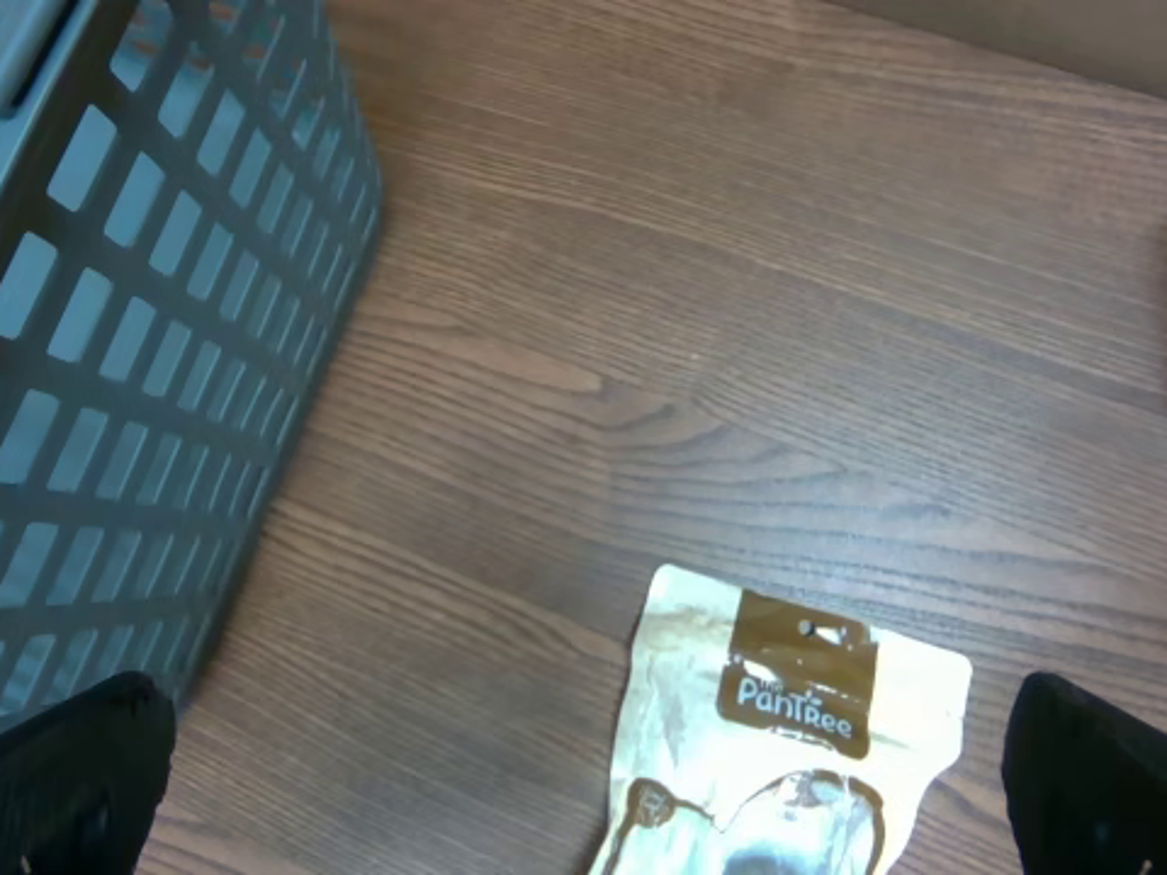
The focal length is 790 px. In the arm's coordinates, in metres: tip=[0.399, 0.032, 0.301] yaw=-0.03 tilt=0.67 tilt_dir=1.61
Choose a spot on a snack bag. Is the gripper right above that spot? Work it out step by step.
Snack bag: at (796, 708)
Spot straight below the gripper: (604, 634)
Offset right in the picture ~ 0.089 m
Offset up in the picture ~ -0.032 m
Picture right, in the arm's axes = (cos(yaw), sin(yaw)) = (cos(-0.03), sin(-0.03)) = (1.000, -0.030)
Picture up, in the arm's axes = (-sin(yaw), cos(yaw)) = (0.030, 1.000)
Move = offset right * picture right + offset up * picture up = 0.089 * (1.000, -0.030) + (-0.032) * (0.030, 1.000) = (0.088, -0.035) m
Goal = tip + move = (0.399, 0.032) + (0.088, -0.035) = (0.487, -0.003) m
Distance to move = sqrt(0.088**2 + (-0.035)**2) = 0.095 m
Lined up (within 0.02 m)? 0.095 >= 0.02, so no
